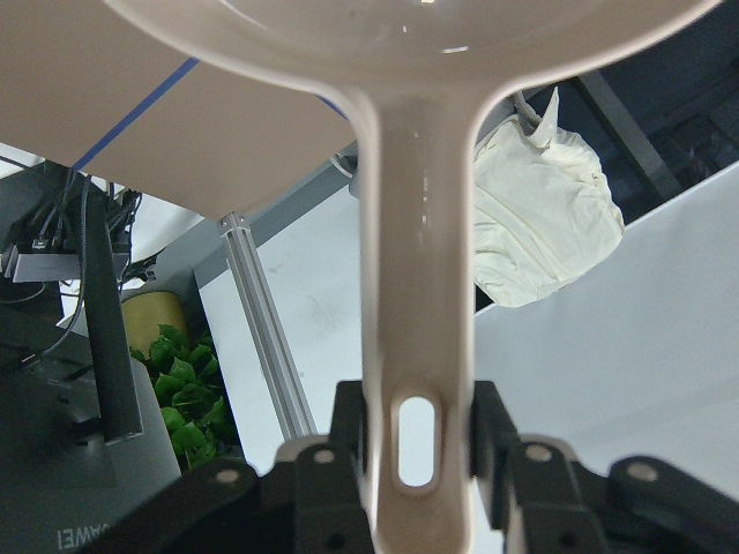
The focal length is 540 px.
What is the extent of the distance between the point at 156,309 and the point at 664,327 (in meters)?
1.857

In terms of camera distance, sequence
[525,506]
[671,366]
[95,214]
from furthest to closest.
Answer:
1. [671,366]
2. [95,214]
3. [525,506]

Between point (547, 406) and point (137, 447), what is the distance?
49.57 inches

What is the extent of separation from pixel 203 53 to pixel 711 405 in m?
1.605

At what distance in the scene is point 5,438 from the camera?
513 millimetres

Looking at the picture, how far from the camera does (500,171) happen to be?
1534 mm

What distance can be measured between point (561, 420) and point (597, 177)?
714mm

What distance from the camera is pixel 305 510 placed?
3.30 inches

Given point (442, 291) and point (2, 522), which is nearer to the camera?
point (442, 291)

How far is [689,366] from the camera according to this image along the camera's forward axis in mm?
1447

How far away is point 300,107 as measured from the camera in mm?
601

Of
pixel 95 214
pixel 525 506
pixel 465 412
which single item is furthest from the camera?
pixel 95 214

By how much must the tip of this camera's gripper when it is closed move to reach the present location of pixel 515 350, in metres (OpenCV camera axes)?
(0.424, 0.199, 1.565)

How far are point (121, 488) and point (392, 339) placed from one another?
1.996 feet

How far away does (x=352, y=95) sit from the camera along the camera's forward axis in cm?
14.2

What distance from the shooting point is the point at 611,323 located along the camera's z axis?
157.6 centimetres

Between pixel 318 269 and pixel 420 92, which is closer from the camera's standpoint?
pixel 420 92

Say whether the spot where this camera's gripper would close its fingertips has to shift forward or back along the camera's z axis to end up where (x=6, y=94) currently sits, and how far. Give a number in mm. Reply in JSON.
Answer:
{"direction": "forward", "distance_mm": 297}

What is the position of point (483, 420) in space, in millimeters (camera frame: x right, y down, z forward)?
(26, 36, 132)

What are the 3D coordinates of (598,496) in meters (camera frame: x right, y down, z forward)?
(0.035, 0.036, 0.087)

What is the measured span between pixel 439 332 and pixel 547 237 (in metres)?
1.518

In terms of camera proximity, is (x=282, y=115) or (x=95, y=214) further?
(x=95, y=214)

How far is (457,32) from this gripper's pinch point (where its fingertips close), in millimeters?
118

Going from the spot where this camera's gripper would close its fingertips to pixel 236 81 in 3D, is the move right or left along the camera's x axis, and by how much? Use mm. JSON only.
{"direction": "left", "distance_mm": 153}

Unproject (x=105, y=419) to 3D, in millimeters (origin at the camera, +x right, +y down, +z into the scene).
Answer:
(-298, 157, 587)

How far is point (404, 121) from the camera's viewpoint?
0.143m

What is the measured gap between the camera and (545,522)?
81 mm
